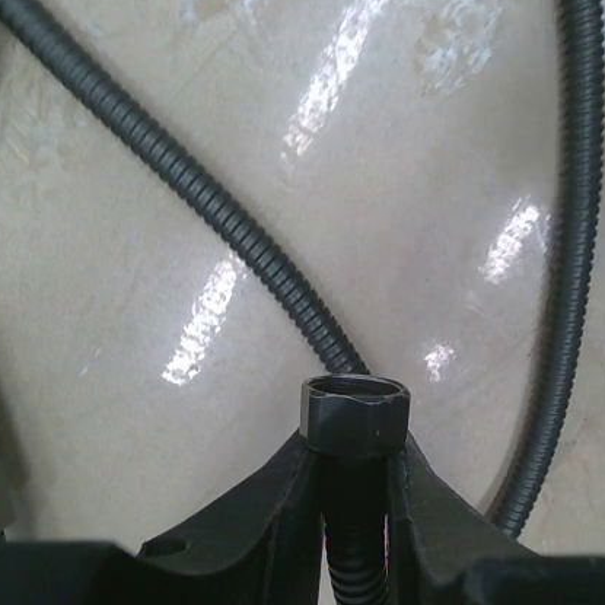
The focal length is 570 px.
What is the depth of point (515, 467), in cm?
23.4
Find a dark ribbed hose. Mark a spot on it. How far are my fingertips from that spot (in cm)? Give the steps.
Where the fingertips would meet: pixel (356, 435), depth ≈ 14.8 cm
Dark ribbed hose: pixel (147, 131), depth ≈ 18.8 cm
Ahead = object depth - fingertip depth = 18.8 - 14.8 = 4.0 cm
Right of the fingertips ≈ -7.2 cm
Down from the fingertips ≈ -9.4 cm
Total distance = sqrt(ahead^2 + right^2 + down^2) = sqrt(4.0^2 + (-7.2)^2 + (-9.4)^2) = 12.5 cm
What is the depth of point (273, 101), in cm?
19.6
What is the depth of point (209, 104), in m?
0.195
